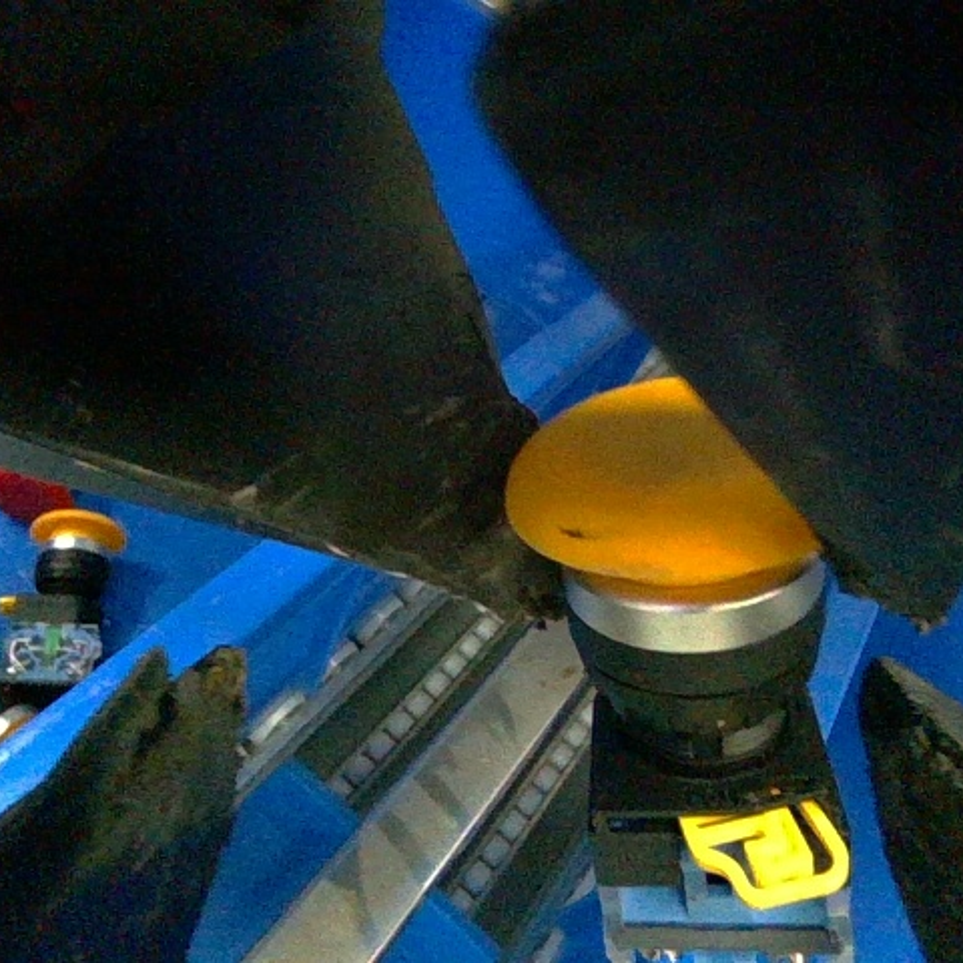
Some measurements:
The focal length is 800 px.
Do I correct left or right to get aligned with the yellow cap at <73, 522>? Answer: Left
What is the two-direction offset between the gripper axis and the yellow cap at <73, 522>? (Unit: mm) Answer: Left: 175 millimetres and down: 102 millimetres
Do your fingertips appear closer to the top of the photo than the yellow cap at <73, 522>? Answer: No
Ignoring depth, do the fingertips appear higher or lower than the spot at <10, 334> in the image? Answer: Lower
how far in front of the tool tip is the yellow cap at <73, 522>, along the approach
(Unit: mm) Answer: 195 millimetres
